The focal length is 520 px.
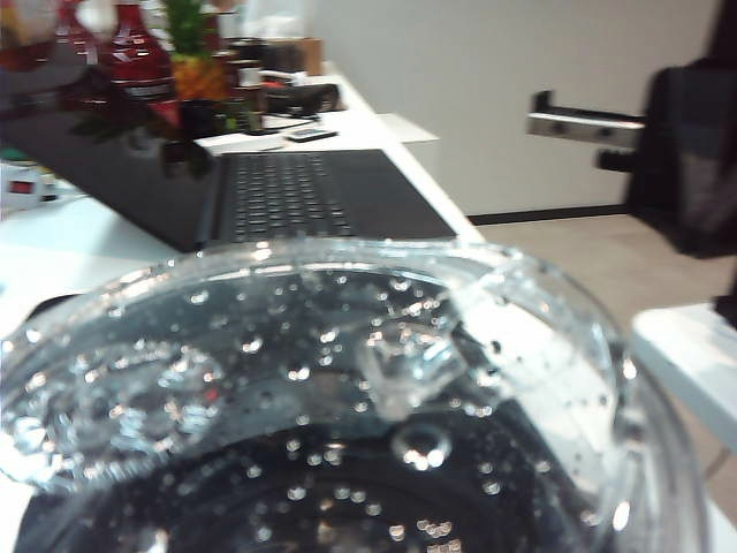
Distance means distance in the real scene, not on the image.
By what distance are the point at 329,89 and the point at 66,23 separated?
0.44m

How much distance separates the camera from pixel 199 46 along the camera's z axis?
0.76 m

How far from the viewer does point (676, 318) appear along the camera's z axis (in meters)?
0.38

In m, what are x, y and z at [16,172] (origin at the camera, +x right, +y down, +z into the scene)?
(-0.348, -0.102, 0.505)

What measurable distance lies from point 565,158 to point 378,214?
2.00 metres

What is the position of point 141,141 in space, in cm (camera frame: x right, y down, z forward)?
(-24.1, -13.9, 53.4)

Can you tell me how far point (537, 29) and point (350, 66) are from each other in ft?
2.37

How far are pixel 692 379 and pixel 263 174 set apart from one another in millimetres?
463

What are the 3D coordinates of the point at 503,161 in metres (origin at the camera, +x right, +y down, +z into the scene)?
(0.530, -0.490, 2.210)

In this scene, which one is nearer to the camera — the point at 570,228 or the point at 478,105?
the point at 478,105

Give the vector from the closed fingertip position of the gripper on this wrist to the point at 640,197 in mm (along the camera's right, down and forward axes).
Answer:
(113, -70, 113)

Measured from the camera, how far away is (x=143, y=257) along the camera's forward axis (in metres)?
0.44

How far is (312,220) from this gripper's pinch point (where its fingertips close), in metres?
0.40

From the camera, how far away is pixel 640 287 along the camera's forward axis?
6.551 ft

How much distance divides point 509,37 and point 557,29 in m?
0.20

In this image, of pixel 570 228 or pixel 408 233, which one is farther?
pixel 570 228

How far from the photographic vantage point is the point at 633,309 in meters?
1.85

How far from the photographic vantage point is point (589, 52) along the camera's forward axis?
2060mm

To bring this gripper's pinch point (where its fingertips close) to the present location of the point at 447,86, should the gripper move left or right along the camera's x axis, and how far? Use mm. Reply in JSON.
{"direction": "right", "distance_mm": 272}

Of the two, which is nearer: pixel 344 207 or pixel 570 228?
pixel 344 207

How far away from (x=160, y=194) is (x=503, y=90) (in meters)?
1.86

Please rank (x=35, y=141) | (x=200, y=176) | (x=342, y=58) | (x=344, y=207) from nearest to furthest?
(x=35, y=141), (x=344, y=207), (x=200, y=176), (x=342, y=58)

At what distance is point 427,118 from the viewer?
2.03m

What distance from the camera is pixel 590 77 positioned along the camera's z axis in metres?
2.11

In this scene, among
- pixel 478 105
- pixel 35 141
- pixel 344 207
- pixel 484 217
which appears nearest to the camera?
pixel 35 141

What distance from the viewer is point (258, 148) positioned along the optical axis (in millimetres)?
719
